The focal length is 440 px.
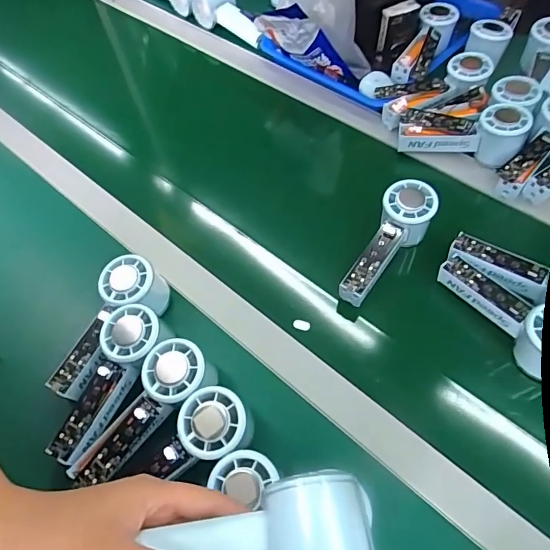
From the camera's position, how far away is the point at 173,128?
1222 mm

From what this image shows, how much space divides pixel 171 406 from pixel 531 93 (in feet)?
1.873

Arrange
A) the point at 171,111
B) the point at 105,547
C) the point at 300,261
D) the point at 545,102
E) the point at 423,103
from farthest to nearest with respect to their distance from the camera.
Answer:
the point at 300,261 > the point at 171,111 > the point at 423,103 > the point at 545,102 > the point at 105,547

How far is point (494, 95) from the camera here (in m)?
0.564

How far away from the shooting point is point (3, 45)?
161.3 centimetres

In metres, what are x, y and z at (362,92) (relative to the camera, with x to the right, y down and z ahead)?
(0.127, -0.264, 0.631)

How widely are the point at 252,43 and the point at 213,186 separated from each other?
26.29 inches

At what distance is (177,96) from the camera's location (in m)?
1.114

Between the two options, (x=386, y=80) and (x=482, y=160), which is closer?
(x=482, y=160)

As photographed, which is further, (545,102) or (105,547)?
(545,102)

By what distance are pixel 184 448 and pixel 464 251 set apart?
348 millimetres

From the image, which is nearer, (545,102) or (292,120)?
(545,102)

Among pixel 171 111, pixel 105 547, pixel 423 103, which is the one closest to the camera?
pixel 105 547

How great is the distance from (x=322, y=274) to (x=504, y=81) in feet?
2.641

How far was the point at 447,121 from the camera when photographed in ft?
1.828

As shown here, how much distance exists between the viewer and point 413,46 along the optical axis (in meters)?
0.656

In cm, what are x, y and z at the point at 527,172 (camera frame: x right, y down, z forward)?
(29.7, -12.1, 51.4)

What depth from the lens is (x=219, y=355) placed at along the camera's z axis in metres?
0.459

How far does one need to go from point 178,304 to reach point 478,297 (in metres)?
0.321

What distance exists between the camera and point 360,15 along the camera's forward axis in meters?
0.676

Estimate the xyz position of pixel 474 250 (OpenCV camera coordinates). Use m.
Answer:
(0.217, -0.027, 0.473)

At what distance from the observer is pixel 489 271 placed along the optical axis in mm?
463

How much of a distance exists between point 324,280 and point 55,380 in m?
1.004
